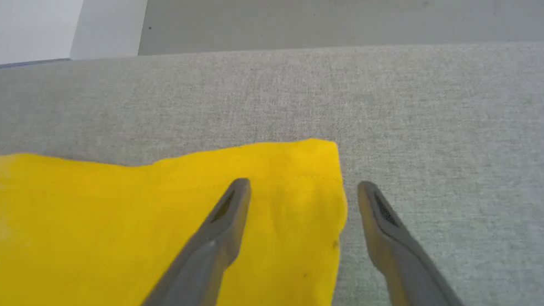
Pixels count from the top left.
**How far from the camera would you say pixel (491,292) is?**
approximately 11.5cm

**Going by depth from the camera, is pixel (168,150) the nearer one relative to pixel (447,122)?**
no

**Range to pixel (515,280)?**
approximately 11.4cm

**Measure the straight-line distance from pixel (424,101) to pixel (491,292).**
approximately 10.1cm

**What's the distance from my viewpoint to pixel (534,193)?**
approximately 12.6cm

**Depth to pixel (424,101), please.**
approximately 14.6cm

